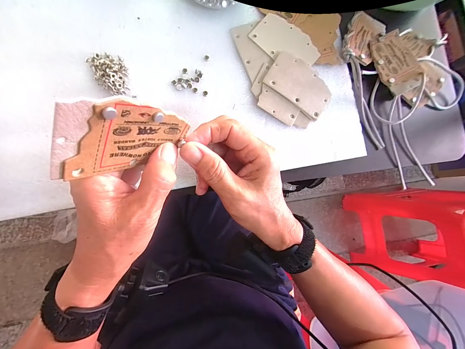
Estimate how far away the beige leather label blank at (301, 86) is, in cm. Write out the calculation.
Endpoints: (272, 64), (327, 104)
Real size ~ 8.6 cm
Size in the image = sqrt((327 - 272)**2 + (104 - 64)**2) = 68 px
Focal length ~ 210 px
Depth = focal length * real size / size in the image = 210 * 8.6 / 68 = 26.6 cm
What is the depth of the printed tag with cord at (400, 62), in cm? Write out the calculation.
Endpoints: (383, 35), (410, 90)
Real size ~ 8.5 cm
Size in the image = sqrt((410 - 383)**2 + (90 - 35)**2) = 61 px
Depth = focal length * real size / size in the image = 210 * 8.5 / 61 = 29.3 cm
